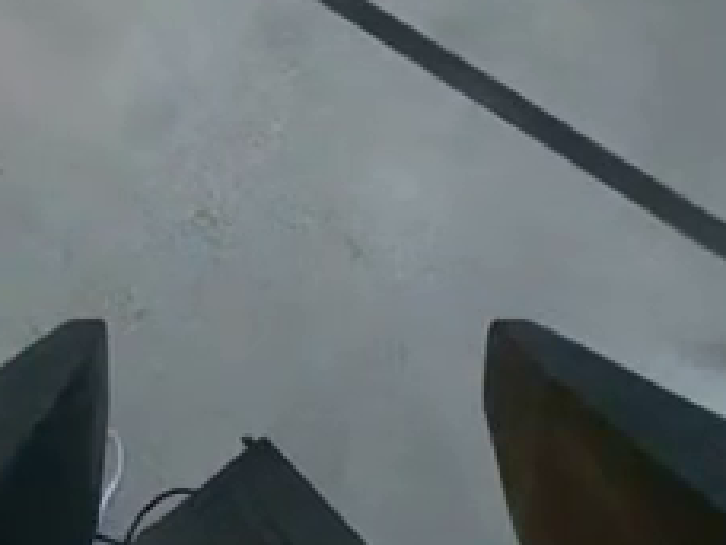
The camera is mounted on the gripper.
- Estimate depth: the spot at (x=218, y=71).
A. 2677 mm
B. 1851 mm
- B
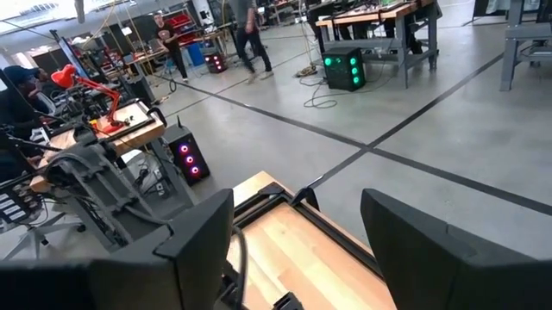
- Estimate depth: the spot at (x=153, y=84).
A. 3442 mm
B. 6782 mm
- B
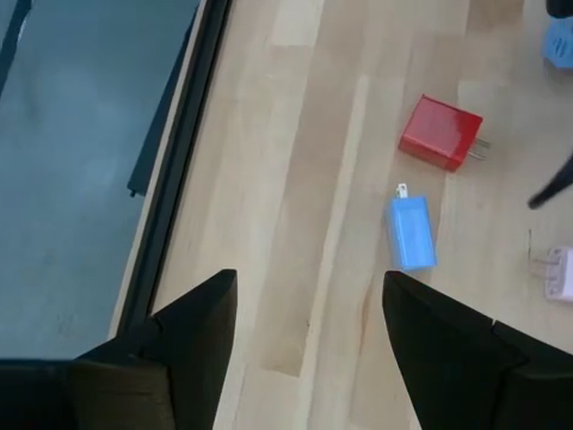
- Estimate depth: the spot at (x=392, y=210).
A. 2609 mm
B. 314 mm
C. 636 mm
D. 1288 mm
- B
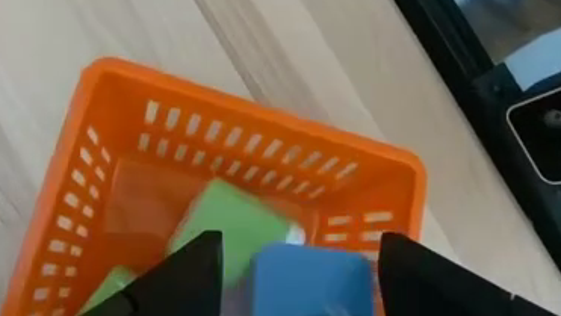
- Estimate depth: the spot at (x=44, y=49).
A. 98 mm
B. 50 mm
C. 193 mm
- C
